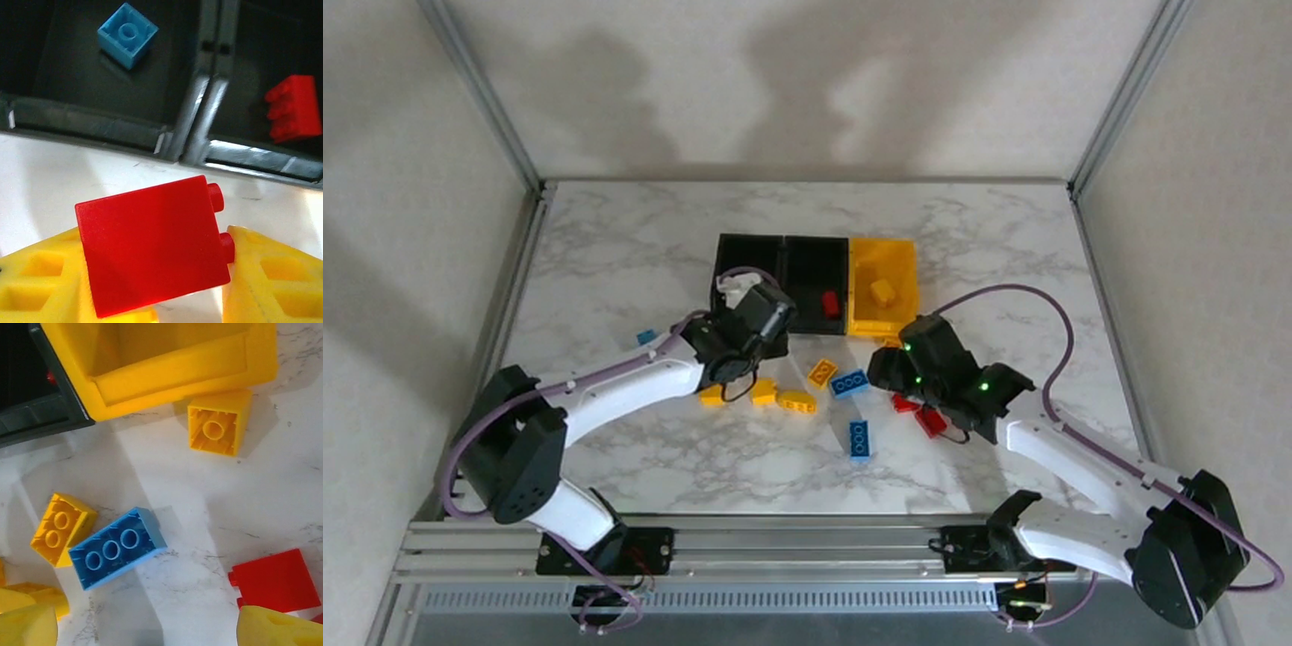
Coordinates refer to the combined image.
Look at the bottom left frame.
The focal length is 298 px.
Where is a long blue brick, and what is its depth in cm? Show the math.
Location: (117, 547)
Edge pixels: (105, 526), (128, 569)
Span in pixels = √((128 − 105)² + (569 − 526)²) = 49 px
Actual span ≈ 3.4 cm
Distance from the camera = focal length × actual span / span in pixels = 298 × 3.4 / 49 = 20.7 cm
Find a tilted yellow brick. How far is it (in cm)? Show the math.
Location: (63, 528)
Edge pixels: (47, 561), (78, 499)
Span in pixels = √((78 − 47)² + (561 − 499)²) = 69 px
Actual span ≈ 5.1 cm
Distance from the camera = focal length × actual span / span in pixels = 298 × 5.1 / 69 = 22.0 cm
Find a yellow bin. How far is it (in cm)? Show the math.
Location: (168, 375)
Edge pixels: (66, 371), (277, 371)
Span in pixels = 277 − 66 = 211 px
Actual span ≈ 12.4 cm
Distance from the camera = focal length × actual span / span in pixels = 298 × 12.4 / 211 = 17.5 cm
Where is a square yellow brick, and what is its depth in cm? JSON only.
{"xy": [219, 422], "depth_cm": 17.8}
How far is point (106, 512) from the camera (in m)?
0.232
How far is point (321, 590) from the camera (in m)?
0.168
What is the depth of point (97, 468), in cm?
23.9
